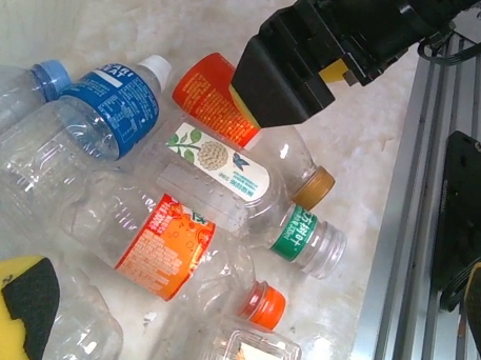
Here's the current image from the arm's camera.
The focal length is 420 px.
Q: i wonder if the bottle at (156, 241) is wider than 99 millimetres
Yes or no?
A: no
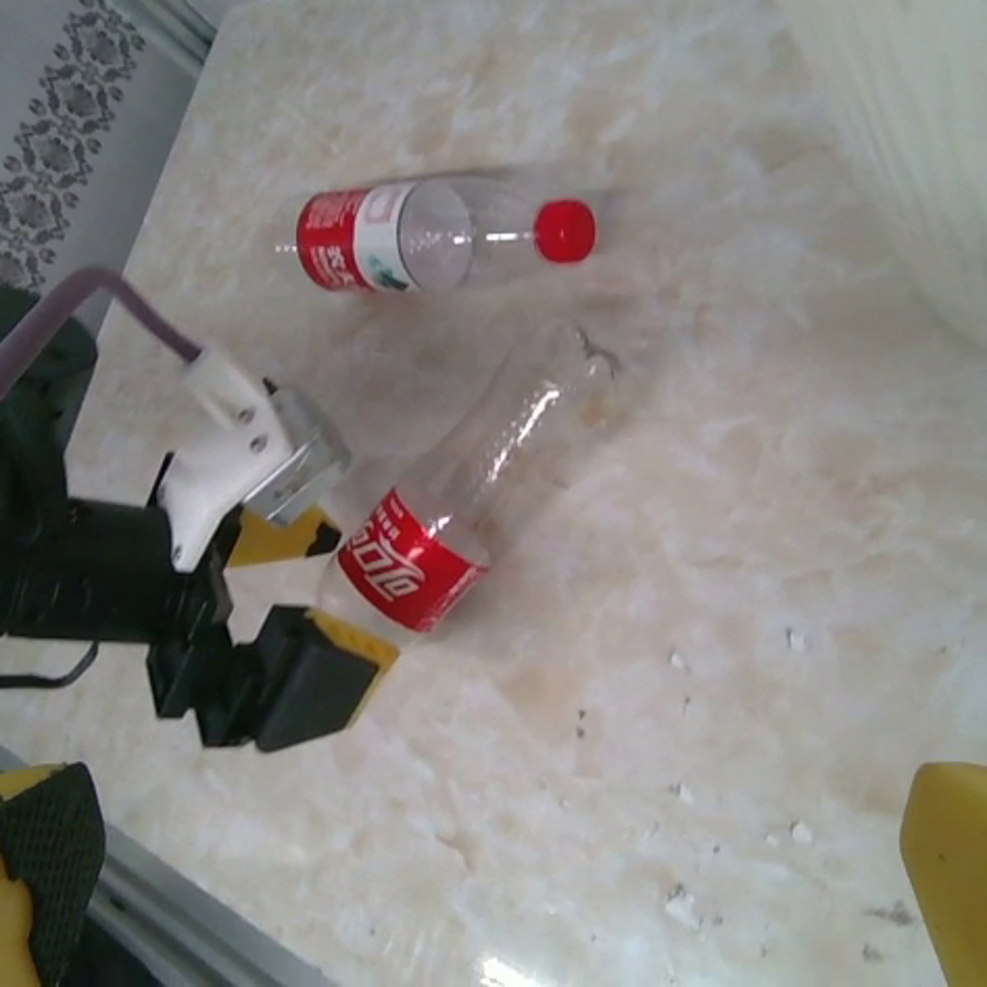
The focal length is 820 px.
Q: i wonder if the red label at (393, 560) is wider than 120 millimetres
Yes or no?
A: no
